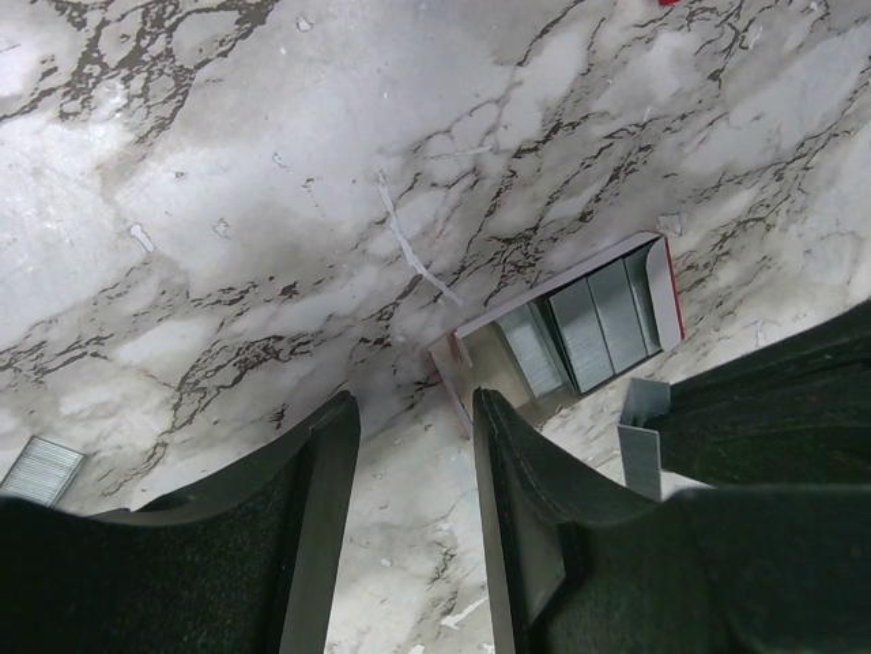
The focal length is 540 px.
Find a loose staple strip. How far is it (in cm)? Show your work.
Position in the image: (44, 466)
Edge pixels: (17, 458), (64, 490)
Apparent size = sqrt((64 - 17)^2 + (490 - 458)^2) = 57 px
True size ≈ 1.3 cm
Depth = focal length * true size / apparent size = 540 * 1.3 / 57 = 12.3 cm
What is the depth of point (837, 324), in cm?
9.0
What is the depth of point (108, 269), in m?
0.12
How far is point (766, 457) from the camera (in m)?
0.10
